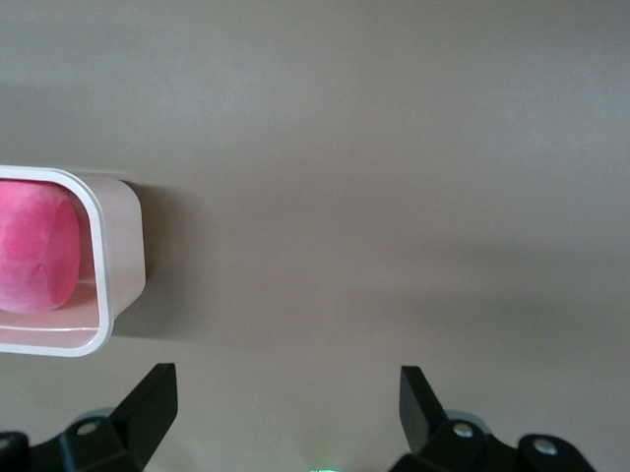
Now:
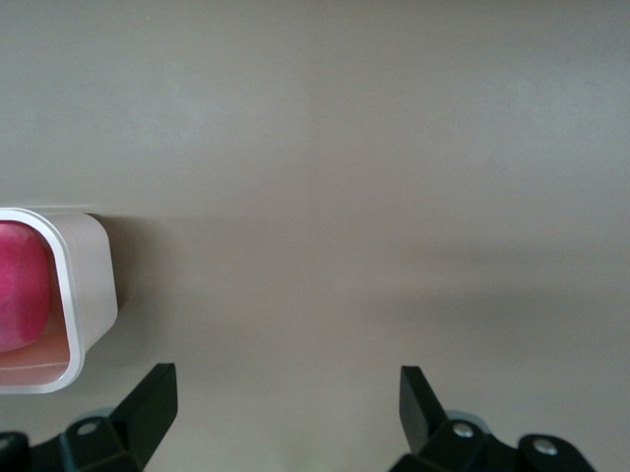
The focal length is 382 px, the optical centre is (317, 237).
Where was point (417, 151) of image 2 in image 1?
[468, 139]
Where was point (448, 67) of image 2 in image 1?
[511, 48]
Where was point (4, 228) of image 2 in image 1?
[40, 189]
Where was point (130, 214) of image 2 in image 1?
[164, 184]
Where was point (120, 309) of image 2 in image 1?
[148, 279]
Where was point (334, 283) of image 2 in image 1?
[366, 270]
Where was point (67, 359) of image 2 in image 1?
[96, 325]
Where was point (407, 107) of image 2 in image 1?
[461, 90]
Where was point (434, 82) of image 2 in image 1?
[494, 64]
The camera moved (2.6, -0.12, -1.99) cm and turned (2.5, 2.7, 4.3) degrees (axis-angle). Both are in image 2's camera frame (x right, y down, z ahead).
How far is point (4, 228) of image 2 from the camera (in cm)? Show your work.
Same point in image 1: (40, 189)
Lens distortion: small
Without the rotation = (40, 189) rotated by (-2.5, -2.7, -4.3) degrees = (10, 227)
Disparity in x = 10 - 4 = 6 px, too small to triangulate
Depth: about 48.9 cm
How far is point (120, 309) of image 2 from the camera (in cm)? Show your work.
Same point in image 1: (148, 279)
Lens distortion: small
Without the rotation = (148, 279) rotated by (-2.5, -2.7, -4.3) degrees = (129, 311)
Disparity in x = 129 - 120 = 9 px, too small to triangulate
Depth: about 60.8 cm
